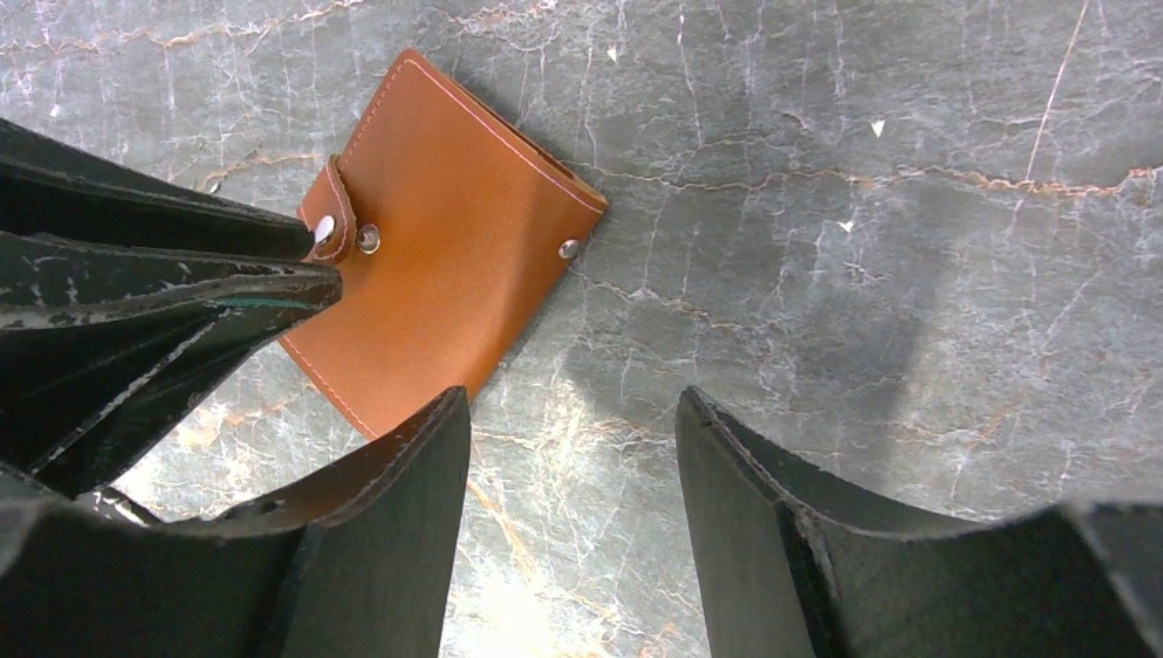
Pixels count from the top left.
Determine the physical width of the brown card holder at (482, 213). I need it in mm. Roughly 81 mm.
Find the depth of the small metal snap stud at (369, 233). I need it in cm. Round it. Close to 18 cm.
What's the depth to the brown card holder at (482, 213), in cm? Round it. The depth is 17 cm.
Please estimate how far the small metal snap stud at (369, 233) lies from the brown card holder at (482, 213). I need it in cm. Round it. I get 4 cm.
